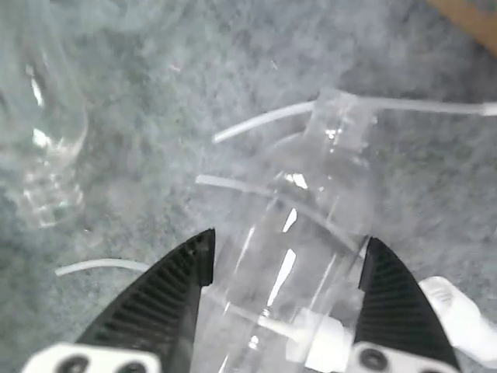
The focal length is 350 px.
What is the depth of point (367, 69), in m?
0.126
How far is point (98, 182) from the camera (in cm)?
14.0
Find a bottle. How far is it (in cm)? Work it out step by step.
Pixel: (282, 271)
Edges: (245, 223), (352, 263)
Span in the image = √((352 − 245)² + (263 − 223)²) = 114 px
True span ≈ 4.9 cm
Distance = focal length × true span ÷ span in the image = 350 × 4.9 ÷ 114 = 15.0 cm
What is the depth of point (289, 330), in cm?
15.9
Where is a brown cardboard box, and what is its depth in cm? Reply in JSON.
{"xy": [478, 23], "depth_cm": 12.0}
